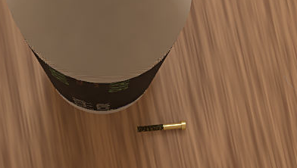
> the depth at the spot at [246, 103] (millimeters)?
268
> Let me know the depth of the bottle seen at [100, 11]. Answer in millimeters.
125
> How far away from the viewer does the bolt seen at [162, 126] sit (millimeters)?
255
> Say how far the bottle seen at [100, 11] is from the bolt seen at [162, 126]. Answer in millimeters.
140
